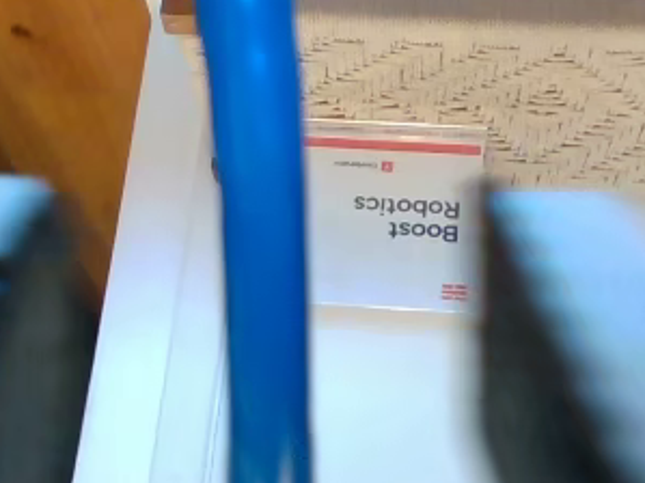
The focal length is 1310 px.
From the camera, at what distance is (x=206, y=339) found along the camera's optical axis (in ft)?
5.675

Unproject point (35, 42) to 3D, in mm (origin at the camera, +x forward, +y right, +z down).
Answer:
(2422, -531, -369)

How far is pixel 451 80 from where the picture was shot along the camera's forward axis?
1.666 m

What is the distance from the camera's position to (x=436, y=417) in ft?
5.544

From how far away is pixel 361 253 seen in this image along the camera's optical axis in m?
1.740

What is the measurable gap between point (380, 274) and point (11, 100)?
118.8 cm

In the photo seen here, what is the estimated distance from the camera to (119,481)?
166.0 cm

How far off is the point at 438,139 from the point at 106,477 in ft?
2.058

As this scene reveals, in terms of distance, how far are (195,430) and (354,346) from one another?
9.38 inches

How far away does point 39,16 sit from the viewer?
233.7 centimetres

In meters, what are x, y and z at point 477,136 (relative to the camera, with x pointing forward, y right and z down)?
(1.783, 0.211, -0.142)

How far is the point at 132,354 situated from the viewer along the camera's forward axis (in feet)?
5.682

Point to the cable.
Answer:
(246, 141)

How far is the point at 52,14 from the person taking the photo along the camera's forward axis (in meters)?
2.325
